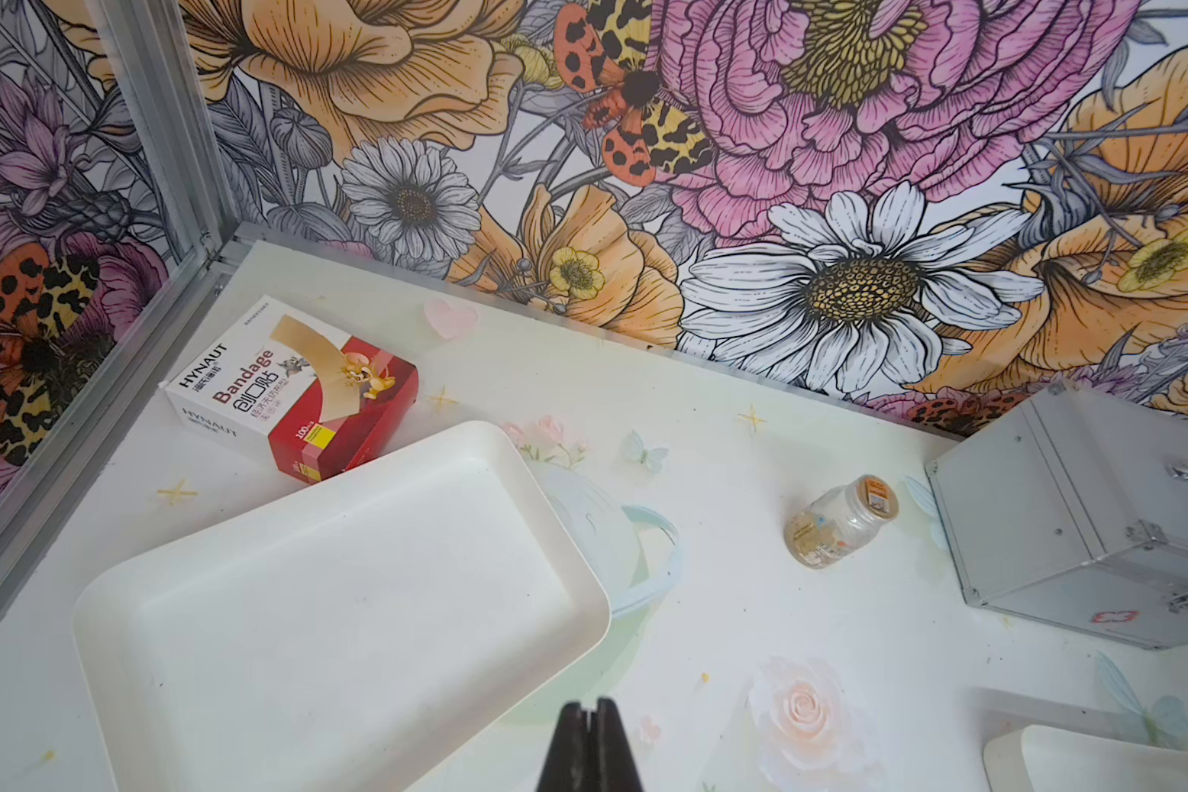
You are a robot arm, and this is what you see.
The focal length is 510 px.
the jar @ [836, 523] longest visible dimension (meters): 0.102
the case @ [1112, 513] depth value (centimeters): 41.5
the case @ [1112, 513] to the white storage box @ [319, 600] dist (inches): 24.0
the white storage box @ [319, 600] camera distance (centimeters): 34.7
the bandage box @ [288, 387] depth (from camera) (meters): 0.375
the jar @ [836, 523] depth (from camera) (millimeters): 443
